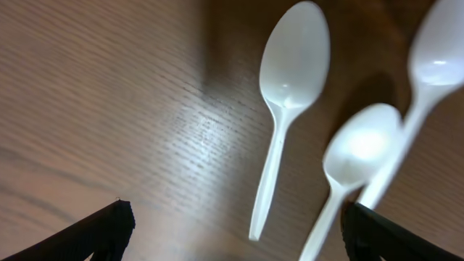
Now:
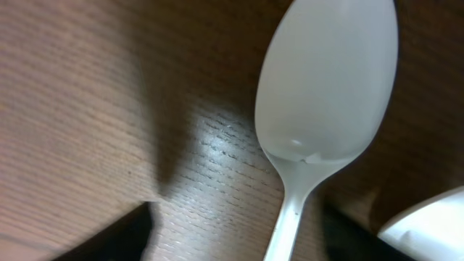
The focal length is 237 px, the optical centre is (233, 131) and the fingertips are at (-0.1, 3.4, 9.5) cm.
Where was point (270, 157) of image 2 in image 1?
[267, 103]
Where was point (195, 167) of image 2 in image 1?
[220, 113]
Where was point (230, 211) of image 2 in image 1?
[239, 147]
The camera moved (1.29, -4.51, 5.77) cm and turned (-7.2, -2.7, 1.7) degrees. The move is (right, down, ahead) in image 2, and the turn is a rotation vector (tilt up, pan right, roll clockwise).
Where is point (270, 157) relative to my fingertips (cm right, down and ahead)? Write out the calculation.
Same point in image 1: (267, 103)
Lens distortion: small
Without the rotation = (267, 103) rotated by (7.2, 2.7, -1.7) degrees = (278, 71)
Disparity in y = 71 - 157 = -86 px
Pixels from centre = 71 - 131 = -60 px
Depth = (focal length · move down - pixels from centre · move ahead) / disparity = (237 · (-4.51) - (-60) · 5.77) / (-86) = (-1068.87 - (-346.2)) / (-86) = -722.67 / (-86) = 8.4 cm
Right of the camera = (x - centre x) · depth / focal length = (270 - 233) · 8.4 / 237 = 1.3 cm
Down from the camera = (y - centre y) · depth / focal length = (157 - 131) · 8.4 / 237 = 0.9 cm
From the fingertips = (right, down, depth) - fingertips = (1.3, 0.9, 8.4) - (-0.1, 3.4, 9.5) = (1.4, -2.5, -1.1) cm
Between the fingers? no
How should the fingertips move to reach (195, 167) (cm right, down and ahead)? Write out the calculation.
Same point in image 1: (220, 113)
Lens distortion: small
Without the rotation = (220, 113) rotated by (7.2, 2.7, -1.7) degrees = (230, 83)
Disparity in y = 83 - 167 = -84 px
Pixels from centre = 83 - 131 = -48 px
Depth = (focal length · move down - pixels from centre · move ahead) / disparity = (237 · (-4.51) - (-48) · 5.77) / (-84) = (-1068.87 - (-276.96)) / (-84) = -791.91 / (-84) = 9.4 cm
Right of the camera = (x - centre x) · depth / focal length = (195 - 233) · 9.4 / 237 = -1.5 cm
Down from the camera = (y - centre y) · depth / focal length = (167 - 131) · 9.4 / 237 = 1.4 cm
From the fingertips = (right, down, depth) - fingertips = (-1.5, 1.4, 9.4) - (-0.1, 3.4, 9.5) = (-1.4, -2.0, -0.1) cm
Between the fingers? maybe
